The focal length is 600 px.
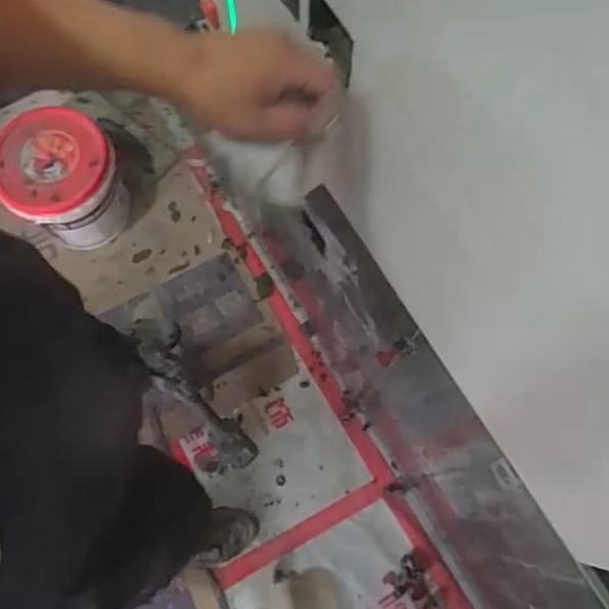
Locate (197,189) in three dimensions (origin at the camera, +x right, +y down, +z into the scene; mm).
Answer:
(-276, -296, 1551)

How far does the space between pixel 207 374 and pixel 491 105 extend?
38.79 inches

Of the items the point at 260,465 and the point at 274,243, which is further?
the point at 274,243

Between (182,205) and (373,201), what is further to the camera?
(182,205)

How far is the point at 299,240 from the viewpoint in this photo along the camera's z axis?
1532 mm

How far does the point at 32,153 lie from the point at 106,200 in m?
0.176

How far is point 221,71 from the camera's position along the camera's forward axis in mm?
443

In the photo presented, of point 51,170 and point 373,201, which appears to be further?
point 51,170

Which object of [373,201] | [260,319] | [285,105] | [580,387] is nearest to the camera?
[285,105]

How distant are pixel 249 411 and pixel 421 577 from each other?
1.704ft

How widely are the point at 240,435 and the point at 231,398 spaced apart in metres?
0.112

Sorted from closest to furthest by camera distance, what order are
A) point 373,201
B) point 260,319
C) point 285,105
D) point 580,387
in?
point 285,105 → point 580,387 → point 373,201 → point 260,319

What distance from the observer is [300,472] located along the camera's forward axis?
4.464ft

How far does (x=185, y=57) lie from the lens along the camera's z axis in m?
0.436

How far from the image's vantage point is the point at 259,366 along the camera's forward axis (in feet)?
4.688

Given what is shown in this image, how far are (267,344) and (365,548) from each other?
510mm

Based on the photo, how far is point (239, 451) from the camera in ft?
4.281

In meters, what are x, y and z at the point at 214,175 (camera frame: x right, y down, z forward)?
(-0.230, -0.330, 1.548)

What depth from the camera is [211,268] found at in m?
1.503

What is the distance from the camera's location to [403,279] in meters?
0.695

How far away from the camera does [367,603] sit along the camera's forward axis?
128.9 cm

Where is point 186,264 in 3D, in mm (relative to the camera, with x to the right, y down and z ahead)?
(-296, -100, 1510)

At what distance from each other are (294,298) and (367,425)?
35.2 cm
